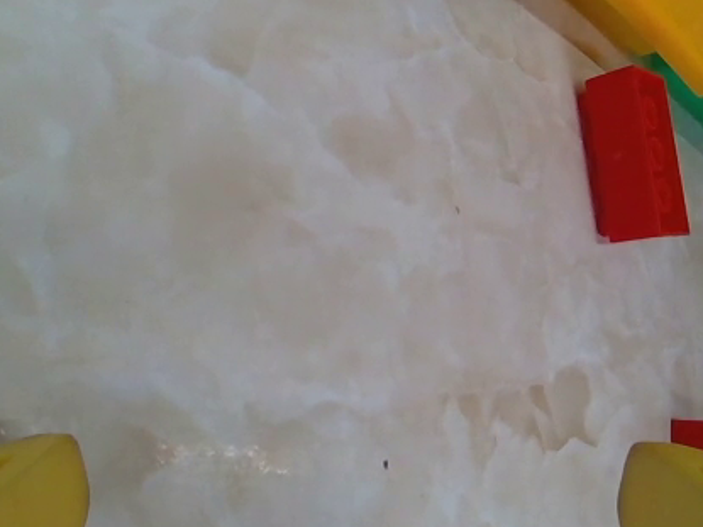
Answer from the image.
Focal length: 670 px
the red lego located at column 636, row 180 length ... 2.4 inches
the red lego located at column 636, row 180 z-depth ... 9.6 inches
